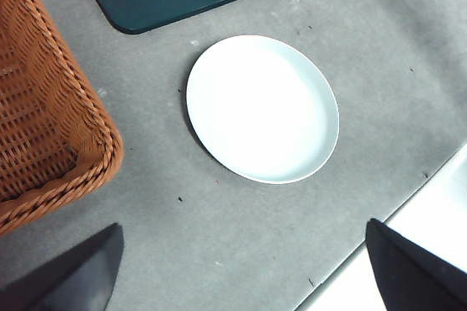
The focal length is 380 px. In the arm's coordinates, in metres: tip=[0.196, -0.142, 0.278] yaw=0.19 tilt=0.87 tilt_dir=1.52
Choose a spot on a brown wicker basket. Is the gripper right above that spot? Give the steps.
Brown wicker basket: pixel (46, 143)
Going straight down, the gripper lands at: (168, 301)
Offset right in the image ≈ -0.125 m
Offset up in the image ≈ 0.130 m
Image right, in the arm's axes = (cos(yaw), sin(yaw)) = (cos(0.19), sin(0.19)) = (0.982, 0.189)
Image up, in the arm's axes = (-sin(yaw), cos(yaw)) = (-0.189, 0.982)
Move = offset right × image right + offset up × image up = -0.125 × (0.982, 0.189) + 0.130 × (-0.189, 0.982) = (-0.147, 0.104) m
Target = tip + move = (0.196, -0.142) + (-0.147, 0.104) = (0.049, -0.038) m
Length of the move = √((-0.147)² + 0.104²) = 0.180 m
Lined up (within 0.02 m)? 0.180 ≥ 0.02, so no
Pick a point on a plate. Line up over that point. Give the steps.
Plate: pixel (262, 110)
Going straight down, the gripper lands at: (168, 301)
Offset right in the image ≈ 0.090 m
Offset up in the image ≈ 0.209 m
Image right, in the arm's axes = (cos(yaw), sin(yaw)) = (cos(0.19), sin(0.19)) = (0.982, 0.189)
Image up, in the arm's axes = (-sin(yaw), cos(yaw)) = (-0.189, 0.982)
Move = offset right × image right + offset up × image up = 0.090 × (0.982, 0.189) + 0.209 × (-0.189, 0.982) = (0.049, 0.222) m
Target = tip + move = (0.196, -0.142) + (0.049, 0.222) = (0.245, 0.080) m
Length of the move = √(0.049² + 0.222²) = 0.227 m
Lined up to begin with (within 0.02 m)? 0.227 ≥ 0.02, so no
